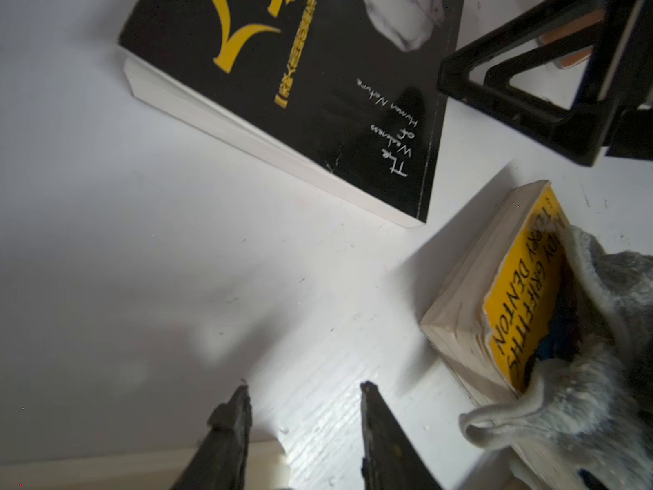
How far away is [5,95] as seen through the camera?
86mm

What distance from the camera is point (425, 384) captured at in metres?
0.159

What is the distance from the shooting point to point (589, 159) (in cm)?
11.8

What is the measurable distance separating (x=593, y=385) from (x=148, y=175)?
215 millimetres

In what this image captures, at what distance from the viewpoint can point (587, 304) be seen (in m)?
0.172

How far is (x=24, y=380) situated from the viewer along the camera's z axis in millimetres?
80

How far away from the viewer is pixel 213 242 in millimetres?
113

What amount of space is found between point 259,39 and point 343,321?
0.124 meters

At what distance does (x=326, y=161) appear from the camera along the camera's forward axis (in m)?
0.123

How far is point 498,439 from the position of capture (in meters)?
0.134

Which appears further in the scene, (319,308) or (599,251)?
(599,251)

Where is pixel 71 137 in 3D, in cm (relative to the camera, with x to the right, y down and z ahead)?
(-9.6, -3.8, 9.4)

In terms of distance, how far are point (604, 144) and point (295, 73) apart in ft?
0.445

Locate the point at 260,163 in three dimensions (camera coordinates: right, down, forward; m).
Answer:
(-0.032, -0.036, 0.127)

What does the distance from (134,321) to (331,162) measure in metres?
0.099

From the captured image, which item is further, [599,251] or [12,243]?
[599,251]

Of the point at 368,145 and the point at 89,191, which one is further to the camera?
the point at 368,145

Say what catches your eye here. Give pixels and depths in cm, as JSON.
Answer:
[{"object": "counter", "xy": [81, 255], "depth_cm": 9.1}, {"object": "black book", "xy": [315, 84], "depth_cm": 12.3}, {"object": "yellow book", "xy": [522, 293], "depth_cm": 15.8}]
